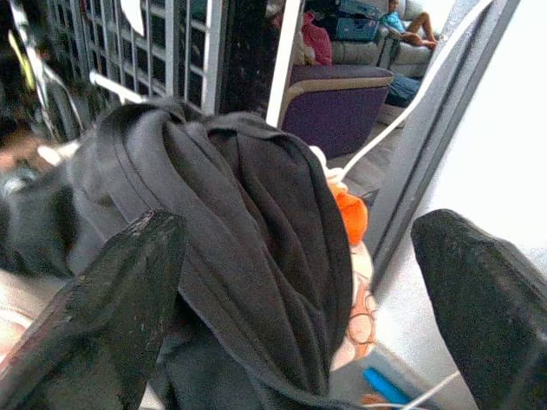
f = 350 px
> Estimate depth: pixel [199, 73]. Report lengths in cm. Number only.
97.5
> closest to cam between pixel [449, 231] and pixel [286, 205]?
pixel [449, 231]
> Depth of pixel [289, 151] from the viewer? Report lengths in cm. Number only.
27.1
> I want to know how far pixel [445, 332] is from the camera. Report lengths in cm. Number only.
8.8
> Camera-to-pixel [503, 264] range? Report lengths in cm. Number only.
7.0
